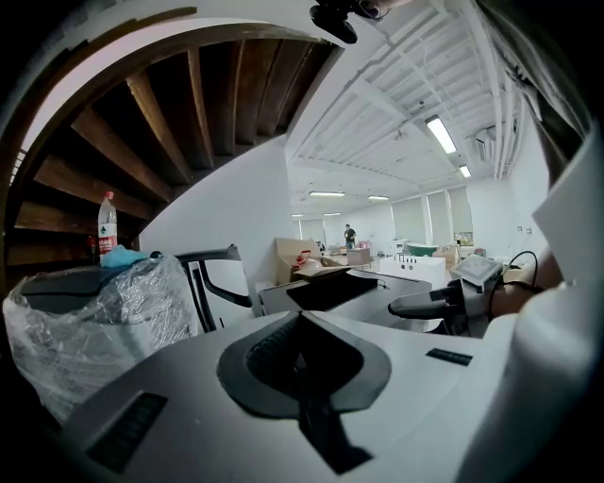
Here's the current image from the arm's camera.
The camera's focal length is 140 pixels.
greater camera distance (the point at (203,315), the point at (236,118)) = the point at (236,118)
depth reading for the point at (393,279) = 58 centimeters
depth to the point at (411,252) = 501 centimeters
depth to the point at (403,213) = 551 centimeters
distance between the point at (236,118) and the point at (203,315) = 162 centimeters
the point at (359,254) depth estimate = 489 centimeters
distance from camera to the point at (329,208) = 554 centimeters
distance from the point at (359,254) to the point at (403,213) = 310 centimeters
